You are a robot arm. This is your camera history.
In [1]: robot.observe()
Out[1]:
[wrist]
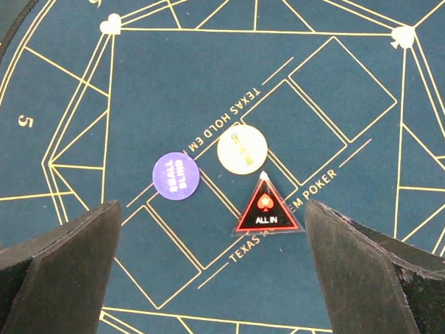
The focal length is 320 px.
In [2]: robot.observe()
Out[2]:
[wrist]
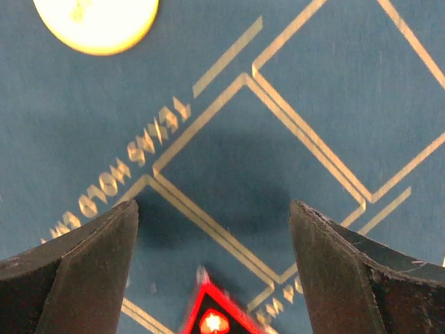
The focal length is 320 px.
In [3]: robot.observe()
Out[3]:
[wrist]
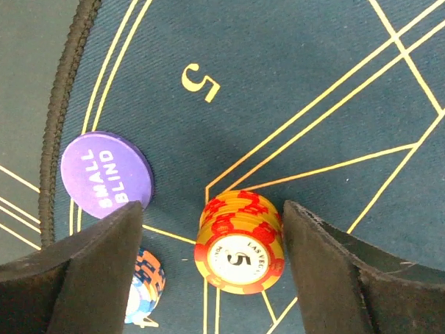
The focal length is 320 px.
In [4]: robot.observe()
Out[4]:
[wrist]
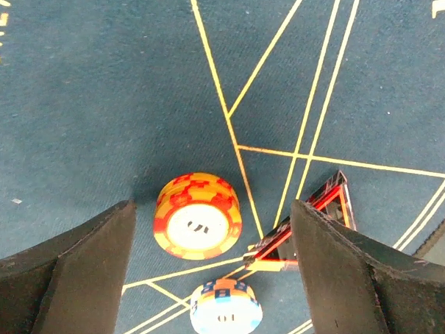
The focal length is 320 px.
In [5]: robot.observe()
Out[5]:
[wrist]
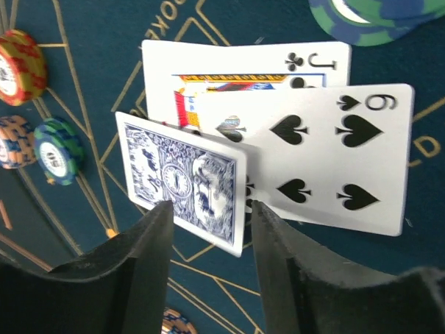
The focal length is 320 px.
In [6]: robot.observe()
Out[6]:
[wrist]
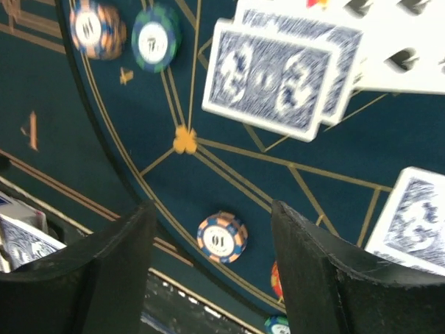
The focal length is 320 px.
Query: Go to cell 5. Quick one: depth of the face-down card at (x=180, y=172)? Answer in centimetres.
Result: 18 cm
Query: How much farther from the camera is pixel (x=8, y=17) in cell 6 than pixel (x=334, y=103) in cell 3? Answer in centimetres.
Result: 19 cm
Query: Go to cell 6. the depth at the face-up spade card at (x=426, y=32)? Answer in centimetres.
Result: 18 cm
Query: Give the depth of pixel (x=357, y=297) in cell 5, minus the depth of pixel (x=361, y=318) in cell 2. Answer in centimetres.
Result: -3 cm
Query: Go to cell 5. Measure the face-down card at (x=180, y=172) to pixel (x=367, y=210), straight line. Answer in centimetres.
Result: 10 cm
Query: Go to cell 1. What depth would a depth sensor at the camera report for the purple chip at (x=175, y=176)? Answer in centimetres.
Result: 32 cm
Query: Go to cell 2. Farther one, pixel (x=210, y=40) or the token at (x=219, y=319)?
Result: the token at (x=219, y=319)
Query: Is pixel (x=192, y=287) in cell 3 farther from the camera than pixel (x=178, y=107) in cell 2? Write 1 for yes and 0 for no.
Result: 1
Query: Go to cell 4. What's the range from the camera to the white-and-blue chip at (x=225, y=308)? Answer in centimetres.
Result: 18 cm
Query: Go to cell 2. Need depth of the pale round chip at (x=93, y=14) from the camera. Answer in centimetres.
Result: 12 cm
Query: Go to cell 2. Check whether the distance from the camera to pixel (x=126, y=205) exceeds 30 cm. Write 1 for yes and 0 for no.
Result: 0
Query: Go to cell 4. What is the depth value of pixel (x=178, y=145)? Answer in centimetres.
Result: 14 cm
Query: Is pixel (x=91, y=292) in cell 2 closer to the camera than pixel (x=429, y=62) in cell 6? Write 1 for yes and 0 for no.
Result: 1
